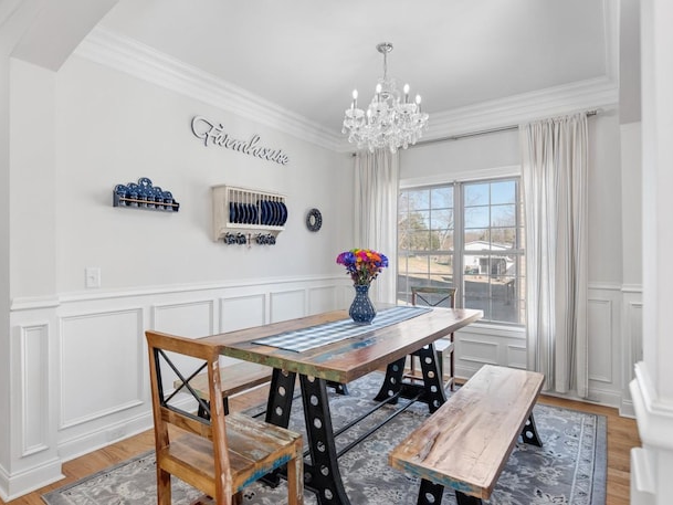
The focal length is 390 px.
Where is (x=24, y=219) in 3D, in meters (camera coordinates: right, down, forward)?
(-1.74, -0.18, 2.17)

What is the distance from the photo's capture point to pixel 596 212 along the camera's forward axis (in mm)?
3520

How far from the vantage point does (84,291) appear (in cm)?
263

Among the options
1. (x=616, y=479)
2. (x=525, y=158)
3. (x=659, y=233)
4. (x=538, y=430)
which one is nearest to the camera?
(x=659, y=233)

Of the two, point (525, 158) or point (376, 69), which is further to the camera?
point (525, 158)

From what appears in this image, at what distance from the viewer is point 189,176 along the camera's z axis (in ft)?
10.8

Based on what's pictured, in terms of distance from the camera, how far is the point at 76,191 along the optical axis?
102 inches

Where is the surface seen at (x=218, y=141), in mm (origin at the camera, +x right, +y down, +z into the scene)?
(-1061, -991, 3506)

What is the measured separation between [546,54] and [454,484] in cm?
307

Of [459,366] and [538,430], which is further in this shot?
[459,366]

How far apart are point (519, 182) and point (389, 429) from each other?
2678mm

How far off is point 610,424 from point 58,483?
383cm

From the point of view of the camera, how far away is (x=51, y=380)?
2367 millimetres

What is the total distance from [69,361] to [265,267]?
187 cm

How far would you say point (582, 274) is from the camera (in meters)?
3.48

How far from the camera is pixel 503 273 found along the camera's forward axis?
160 inches

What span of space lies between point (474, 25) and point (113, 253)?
115 inches

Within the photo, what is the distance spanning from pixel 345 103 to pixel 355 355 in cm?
292

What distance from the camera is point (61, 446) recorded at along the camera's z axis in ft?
8.20

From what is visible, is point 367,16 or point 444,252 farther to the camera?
point 444,252

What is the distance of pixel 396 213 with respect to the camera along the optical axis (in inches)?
181

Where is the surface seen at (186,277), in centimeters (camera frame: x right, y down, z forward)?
(-126, 21, 327)

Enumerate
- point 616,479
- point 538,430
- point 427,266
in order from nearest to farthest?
point 616,479, point 538,430, point 427,266
